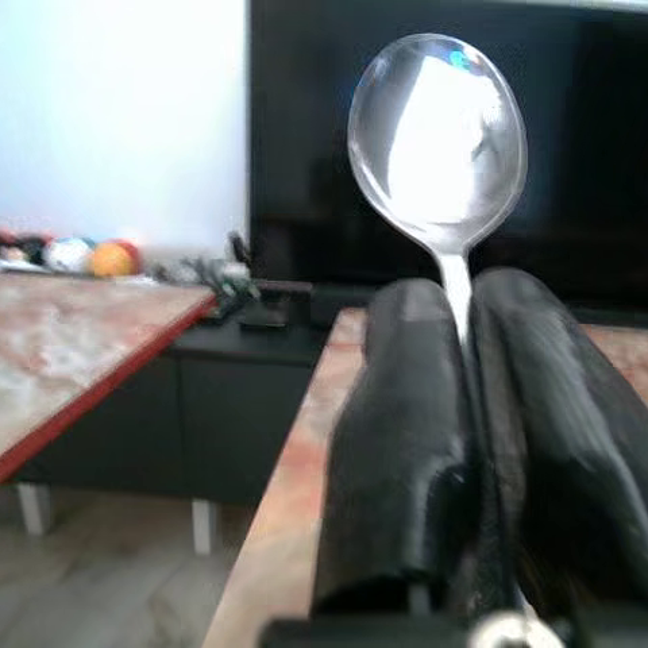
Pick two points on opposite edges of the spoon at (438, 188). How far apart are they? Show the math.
Real size ≈ 3.8 cm
Endpoints: (388, 221), (524, 133)
Apparent size = √((524 − 388)² + (221 − 133)²) = 162 px
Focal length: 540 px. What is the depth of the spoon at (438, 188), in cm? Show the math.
Depth = focal length × real size ÷ apparent size = 540 × 3.8 ÷ 162 = 12.7 cm
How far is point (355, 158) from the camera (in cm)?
12.2
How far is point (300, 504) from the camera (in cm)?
39.3
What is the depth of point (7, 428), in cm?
46.1
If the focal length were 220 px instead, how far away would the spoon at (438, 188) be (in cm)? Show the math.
Depth = focal length × real size ÷ apparent size = 220 × 3.8 ÷ 162 = 5.2 cm
